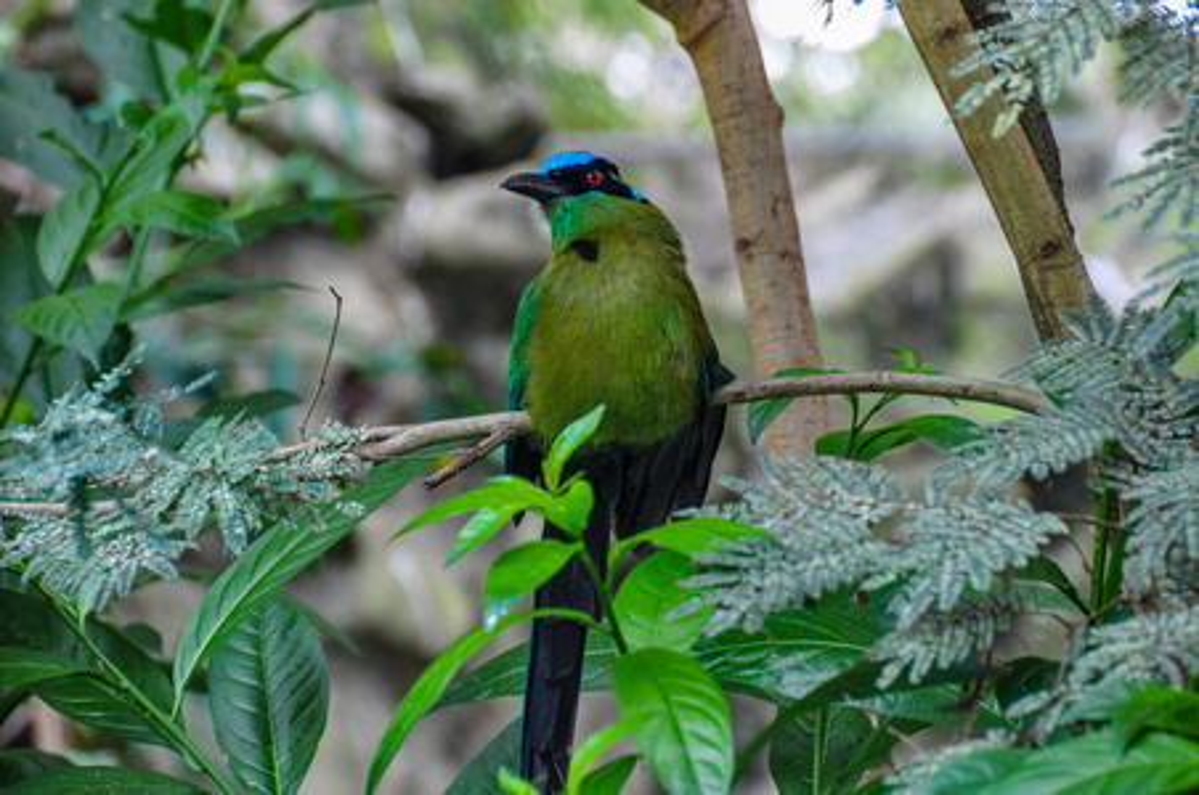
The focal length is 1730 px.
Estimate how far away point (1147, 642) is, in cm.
81.2
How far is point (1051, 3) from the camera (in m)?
0.863
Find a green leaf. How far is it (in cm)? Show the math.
Pixel: (279, 563)
Endpoints: (176, 653), (412, 459)
Apparent span = sqrt((412 - 176)^2 + (653 - 459)^2) = 306 px
Real span: about 18.4 cm
Depth = focal length * real span / apparent span = 1730 * 18.4 / 306 = 104.0 cm
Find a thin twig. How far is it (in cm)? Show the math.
Pixel: (324, 367)
Endpoints: (306, 441), (340, 298)
Apparent span = sqrt((340 - 306)^2 + (441 - 298)^2) = 147 px
Real span: about 8.8 cm
Depth = focal length * real span / apparent span = 1730 * 8.8 / 147 = 103.6 cm
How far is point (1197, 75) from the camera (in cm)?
85.4
